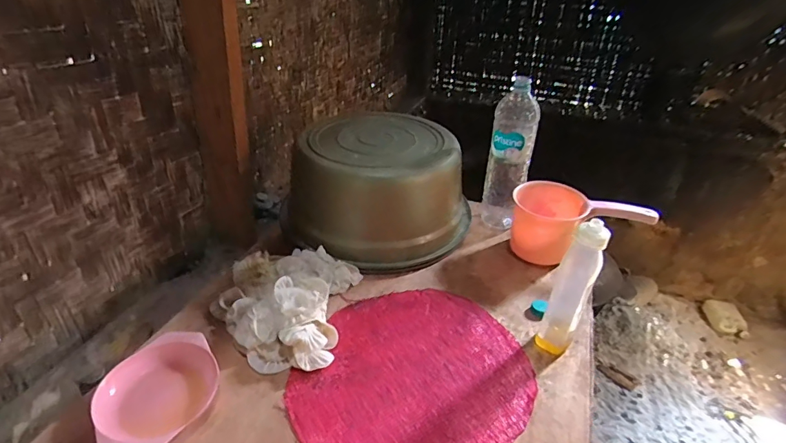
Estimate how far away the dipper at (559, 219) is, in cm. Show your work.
Opposite edges: (513, 208), (659, 219)
Real size ≈ 28.9 cm
Size in the image = √((659 − 513)² + (219 − 208)²) = 146 px
Focal length ≈ 440 px
Distance = focal length × real size / size in the image = 440 × 28.9 / 146 = 87.1 cm
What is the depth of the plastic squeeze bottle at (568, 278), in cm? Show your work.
Opposite edges: (596, 217), (552, 354)
Real size ≈ 20.6 cm
Size in the image = √((596 − 552)² + (354 − 217)²) = 144 px
Distance = focal length × real size / size in the image = 440 × 20.6 / 144 = 62.9 cm
